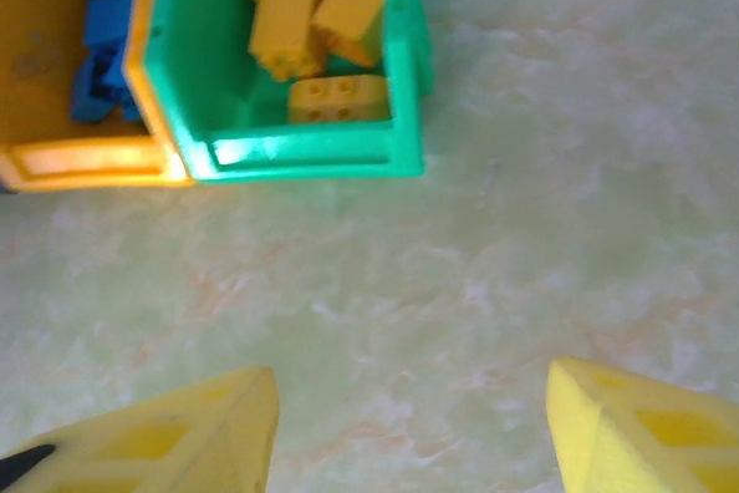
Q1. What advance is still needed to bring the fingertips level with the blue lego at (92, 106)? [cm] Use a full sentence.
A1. The blue lego at (92, 106) lies ahead of the gripper tips, along the gripper axis, by 21.1cm.

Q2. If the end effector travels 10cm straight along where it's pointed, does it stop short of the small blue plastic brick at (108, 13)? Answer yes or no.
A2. Yes.

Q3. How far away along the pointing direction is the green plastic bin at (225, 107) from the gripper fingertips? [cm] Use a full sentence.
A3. Depth-wise, along the approach, the green plastic bin at (225, 107) lies in front of the fingers by 18.9cm.

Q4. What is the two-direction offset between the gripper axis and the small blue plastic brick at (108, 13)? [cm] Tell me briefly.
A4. It's 17.8cm to the left and 5.1cm up.

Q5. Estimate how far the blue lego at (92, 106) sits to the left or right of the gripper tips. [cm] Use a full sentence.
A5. The horizontal offset in the image from the tool tip to the blue lego at (92, 106) is 18.5cm to the left.

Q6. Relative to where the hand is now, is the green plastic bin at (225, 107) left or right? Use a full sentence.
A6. For alignment with the green plastic bin at (225, 107), the direction of travel is left.

